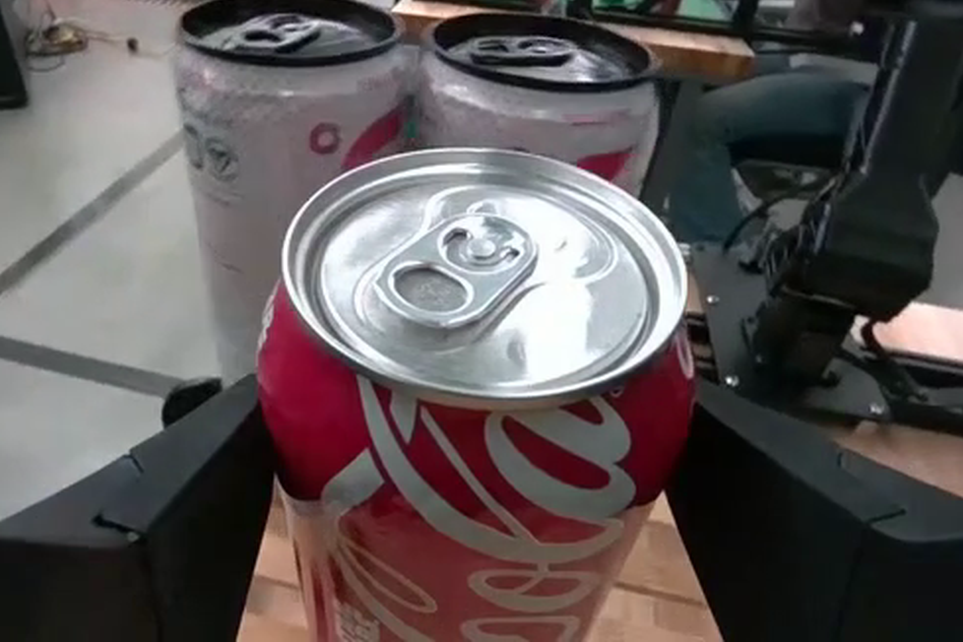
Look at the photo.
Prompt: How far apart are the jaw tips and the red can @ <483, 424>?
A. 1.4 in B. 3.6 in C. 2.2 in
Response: A. 1.4 in

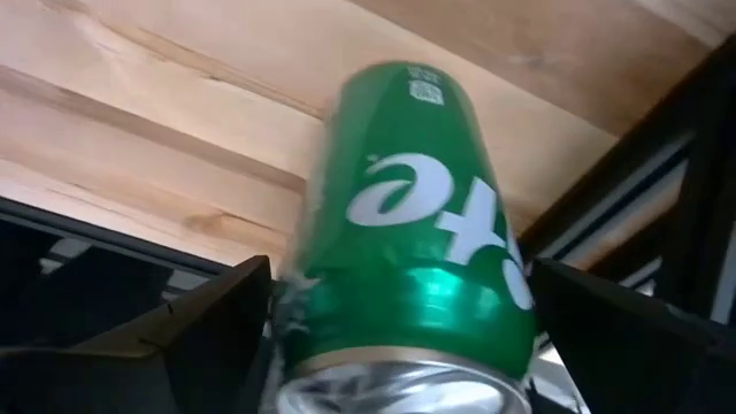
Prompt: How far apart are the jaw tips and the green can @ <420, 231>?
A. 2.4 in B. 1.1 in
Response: B. 1.1 in

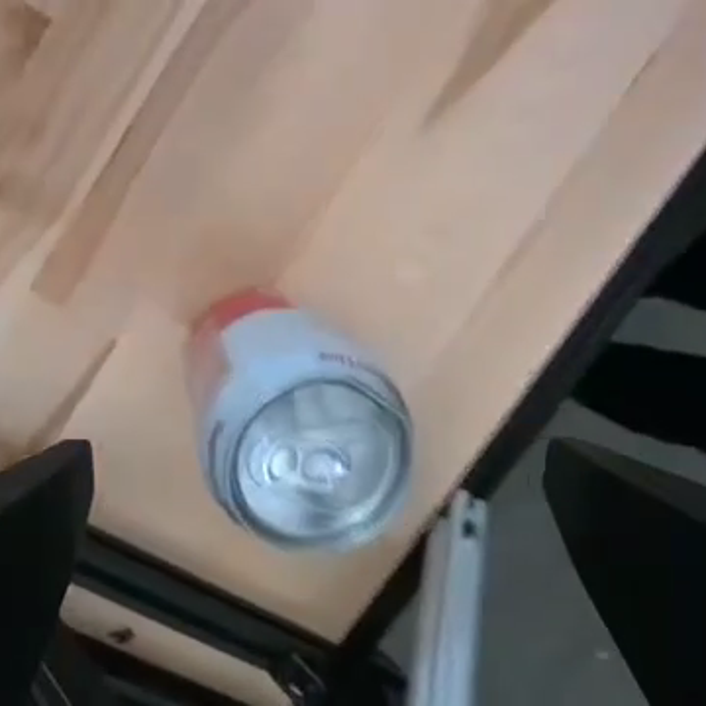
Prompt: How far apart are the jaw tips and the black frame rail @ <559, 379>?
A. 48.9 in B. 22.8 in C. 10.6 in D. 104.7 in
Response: C. 10.6 in

